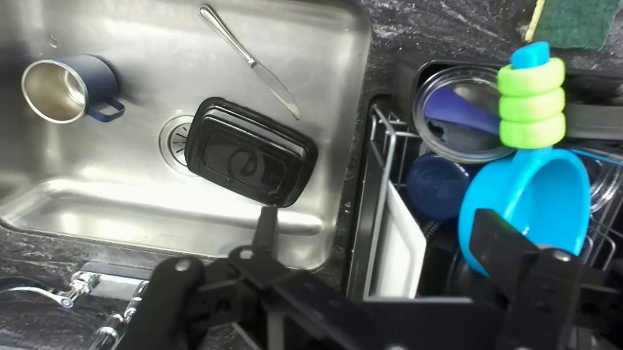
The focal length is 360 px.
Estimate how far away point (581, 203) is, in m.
0.29
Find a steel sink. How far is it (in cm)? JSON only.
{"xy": [137, 34], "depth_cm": 55.7}
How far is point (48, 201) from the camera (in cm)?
63.1
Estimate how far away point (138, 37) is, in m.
0.56
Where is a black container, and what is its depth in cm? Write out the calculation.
Pixel: (248, 153)
Edges: (191, 129), (309, 179)
Apparent size = sqrt((309 - 191)^2 + (179 - 129)^2) = 128 px
Actual size ≈ 21.2 cm
Distance = focal length * actual size / apparent size = 360 * 21.2 / 128 = 59.6 cm
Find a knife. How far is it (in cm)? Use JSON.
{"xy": [251, 61], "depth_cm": 56.3}
